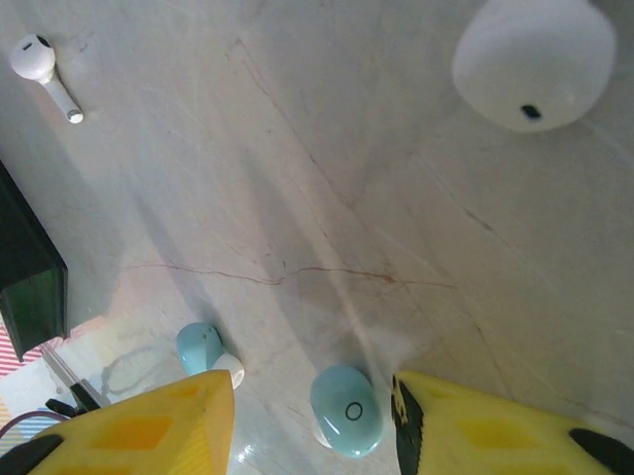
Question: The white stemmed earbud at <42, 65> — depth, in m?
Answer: 0.144m

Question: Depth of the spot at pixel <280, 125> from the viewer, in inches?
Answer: 3.4in

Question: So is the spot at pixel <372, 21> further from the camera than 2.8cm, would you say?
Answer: yes

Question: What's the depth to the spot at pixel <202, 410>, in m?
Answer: 0.070m

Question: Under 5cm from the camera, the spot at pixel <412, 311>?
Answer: no

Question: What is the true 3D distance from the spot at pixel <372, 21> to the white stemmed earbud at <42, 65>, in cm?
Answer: 13.9cm

